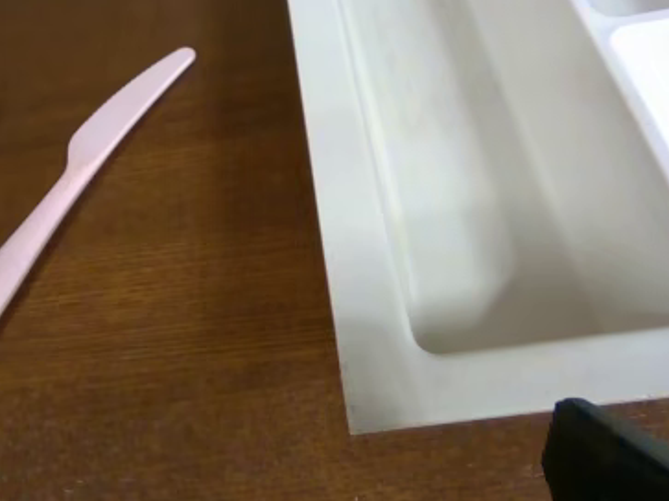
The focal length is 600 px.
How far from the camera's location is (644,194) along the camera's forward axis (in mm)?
180

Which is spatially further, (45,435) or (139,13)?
(139,13)

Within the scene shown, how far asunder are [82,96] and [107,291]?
10.5cm

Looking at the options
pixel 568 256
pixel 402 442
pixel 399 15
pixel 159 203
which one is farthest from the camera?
pixel 399 15

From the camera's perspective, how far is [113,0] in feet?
0.969

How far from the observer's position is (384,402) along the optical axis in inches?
5.92

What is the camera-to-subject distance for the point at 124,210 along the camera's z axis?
23.1 centimetres

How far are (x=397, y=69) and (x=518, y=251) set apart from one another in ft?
0.315

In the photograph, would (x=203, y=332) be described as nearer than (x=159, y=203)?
Yes

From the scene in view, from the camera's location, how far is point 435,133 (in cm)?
23.7

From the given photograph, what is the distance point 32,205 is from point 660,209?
22.4 cm

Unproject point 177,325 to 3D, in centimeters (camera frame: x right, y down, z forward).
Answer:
(-5.5, 2.6, 20.7)

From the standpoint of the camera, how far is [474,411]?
0.149 metres

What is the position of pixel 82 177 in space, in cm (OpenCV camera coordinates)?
(-10.4, -3.0, 23.7)

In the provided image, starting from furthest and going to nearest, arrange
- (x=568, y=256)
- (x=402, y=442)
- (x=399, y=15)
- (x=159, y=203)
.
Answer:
(x=399, y=15), (x=159, y=203), (x=568, y=256), (x=402, y=442)

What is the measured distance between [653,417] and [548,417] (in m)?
0.029

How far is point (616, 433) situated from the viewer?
85mm

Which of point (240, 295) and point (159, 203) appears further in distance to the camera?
point (159, 203)

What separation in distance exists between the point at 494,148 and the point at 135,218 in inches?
5.56

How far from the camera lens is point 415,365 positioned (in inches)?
6.07

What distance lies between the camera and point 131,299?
0.213 m

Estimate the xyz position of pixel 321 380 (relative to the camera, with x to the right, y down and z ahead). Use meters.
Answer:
(-0.005, 0.042, 0.196)
